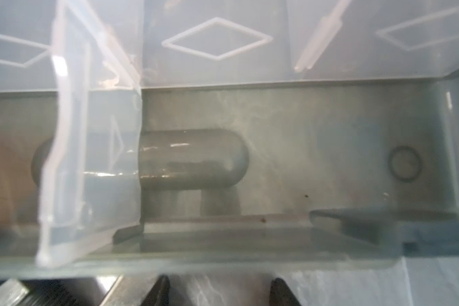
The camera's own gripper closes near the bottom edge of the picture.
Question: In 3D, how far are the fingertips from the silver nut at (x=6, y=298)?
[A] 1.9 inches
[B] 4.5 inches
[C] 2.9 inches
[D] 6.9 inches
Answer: [C]

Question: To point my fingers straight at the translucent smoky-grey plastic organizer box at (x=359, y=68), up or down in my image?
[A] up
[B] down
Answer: [A]

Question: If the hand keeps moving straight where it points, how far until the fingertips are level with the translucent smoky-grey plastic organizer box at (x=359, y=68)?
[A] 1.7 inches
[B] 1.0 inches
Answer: [A]

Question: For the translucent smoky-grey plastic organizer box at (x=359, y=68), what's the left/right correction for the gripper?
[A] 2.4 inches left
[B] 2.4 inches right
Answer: [B]

